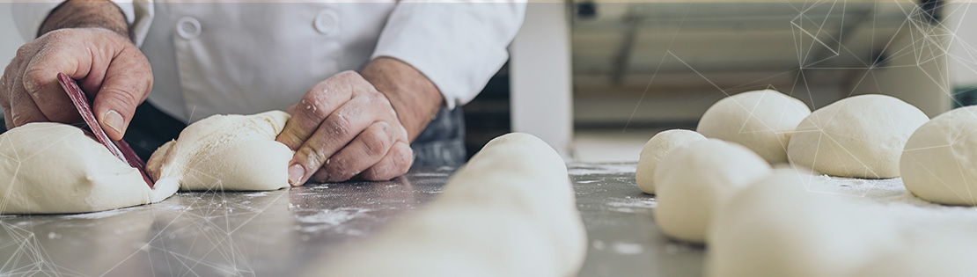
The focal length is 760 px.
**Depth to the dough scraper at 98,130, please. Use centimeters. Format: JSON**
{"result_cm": 53.8}

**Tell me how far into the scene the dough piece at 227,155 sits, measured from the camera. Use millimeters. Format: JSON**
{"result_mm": 590}

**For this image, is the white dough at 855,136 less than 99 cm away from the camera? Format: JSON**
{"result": true}

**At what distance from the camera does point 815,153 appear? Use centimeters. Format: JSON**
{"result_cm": 59.8}

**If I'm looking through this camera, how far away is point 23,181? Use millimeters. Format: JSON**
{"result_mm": 506}

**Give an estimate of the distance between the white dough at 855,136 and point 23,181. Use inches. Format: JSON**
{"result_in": 23.3}

